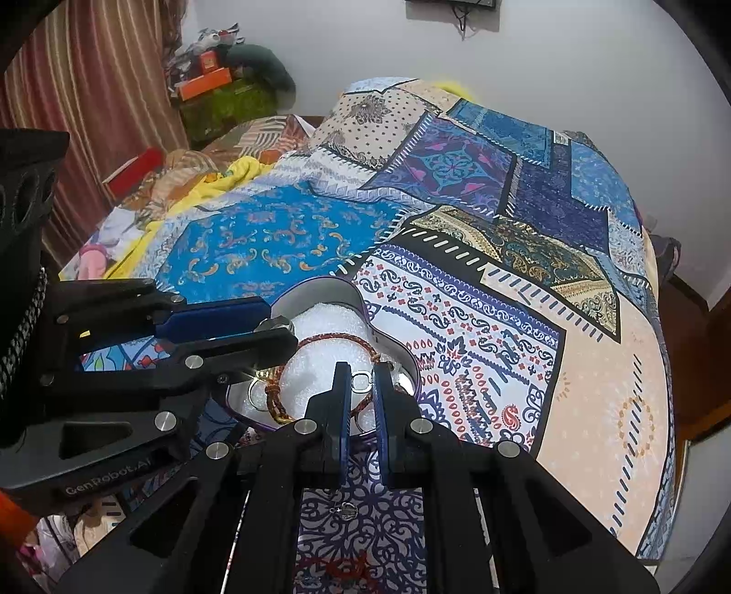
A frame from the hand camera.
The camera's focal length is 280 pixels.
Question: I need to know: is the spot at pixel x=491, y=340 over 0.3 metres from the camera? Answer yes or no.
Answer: No.

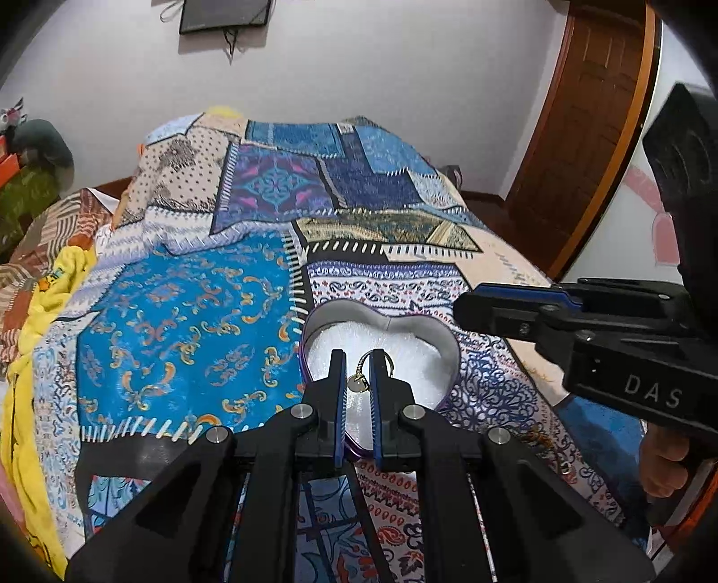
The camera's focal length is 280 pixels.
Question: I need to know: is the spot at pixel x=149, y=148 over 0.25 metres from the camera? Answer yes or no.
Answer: Yes.

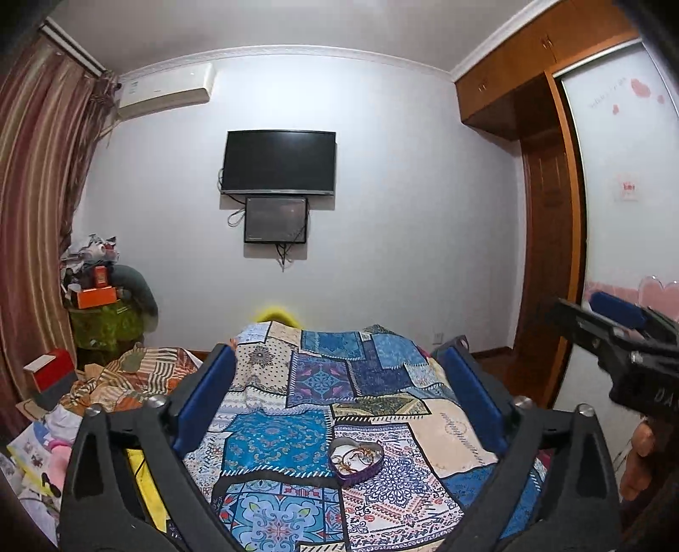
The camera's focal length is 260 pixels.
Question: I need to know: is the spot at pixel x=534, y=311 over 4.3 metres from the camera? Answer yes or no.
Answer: No.

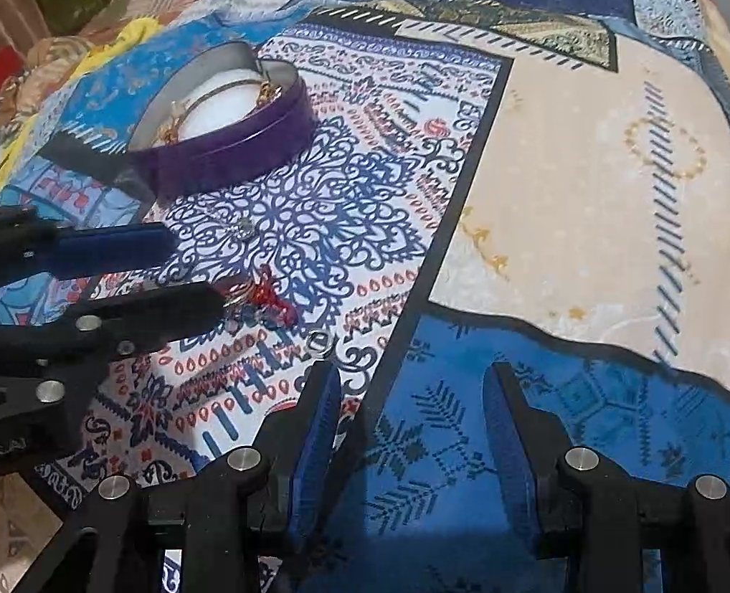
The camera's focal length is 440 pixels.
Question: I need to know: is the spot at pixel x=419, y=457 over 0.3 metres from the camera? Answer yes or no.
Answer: No.

